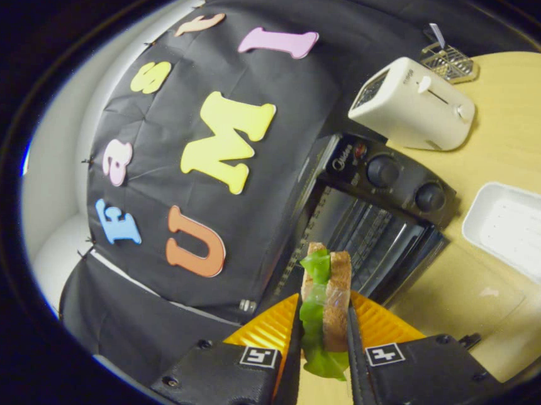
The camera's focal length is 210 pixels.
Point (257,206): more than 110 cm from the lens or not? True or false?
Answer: False
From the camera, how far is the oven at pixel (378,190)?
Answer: About 17.5 cm from the camera.
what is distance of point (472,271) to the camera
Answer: Around 11.7 cm.
